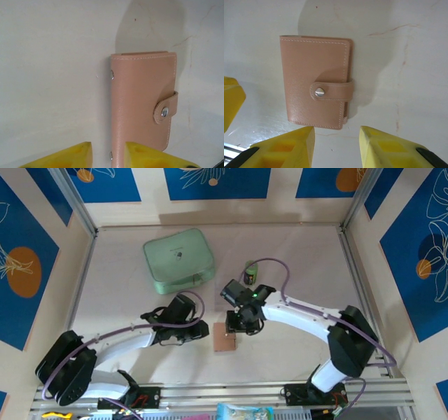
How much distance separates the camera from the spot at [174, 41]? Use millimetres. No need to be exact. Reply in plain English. By my estimate, the spot at [174, 41] is 182 mm from the camera.
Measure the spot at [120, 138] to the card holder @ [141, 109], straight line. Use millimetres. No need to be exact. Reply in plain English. A string stretched from the spot at [120, 138] to the card holder @ [141, 109] would measure 29 mm.
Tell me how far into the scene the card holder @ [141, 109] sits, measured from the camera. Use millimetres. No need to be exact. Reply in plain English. The picture puts the card holder @ [141, 109] at a depth of 141 mm.
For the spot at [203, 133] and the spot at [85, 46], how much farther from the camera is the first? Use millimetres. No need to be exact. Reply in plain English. Relative to the spot at [85, 46], the spot at [203, 133] is further back by 137 mm.
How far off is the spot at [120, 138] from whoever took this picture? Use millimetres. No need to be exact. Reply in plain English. The spot at [120, 138] appears at a camera distance of 136 mm.
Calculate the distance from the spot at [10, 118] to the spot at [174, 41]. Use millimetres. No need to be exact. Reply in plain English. The spot at [10, 118] and the spot at [174, 41] sit about 169 mm from each other.
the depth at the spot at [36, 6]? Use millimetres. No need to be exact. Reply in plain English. From the viewpoint of this photo, the spot at [36, 6] is 101 mm away.
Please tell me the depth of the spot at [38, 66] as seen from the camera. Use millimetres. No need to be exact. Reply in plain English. From where the picture was taken, the spot at [38, 66] is about 107 mm away.
